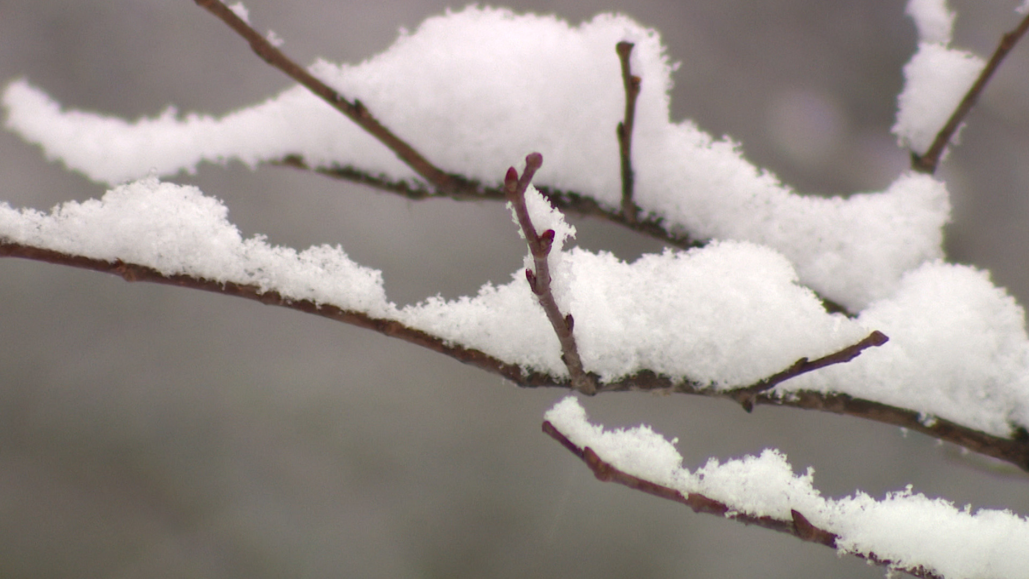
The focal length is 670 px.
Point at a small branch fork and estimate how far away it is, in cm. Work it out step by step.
Position in the image: (543, 274)
Opposite edges: (513, 167), (580, 392)
Span in pixels = √((580 − 513)² + (392 − 167)²) = 235 px
Actual span ≈ 4.0 cm
Distance = focal length × actual span / span in pixels = 670 × 4.0 / 235 = 11.4 cm
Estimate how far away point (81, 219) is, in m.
0.146
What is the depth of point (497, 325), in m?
0.156
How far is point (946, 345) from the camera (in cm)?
17.0
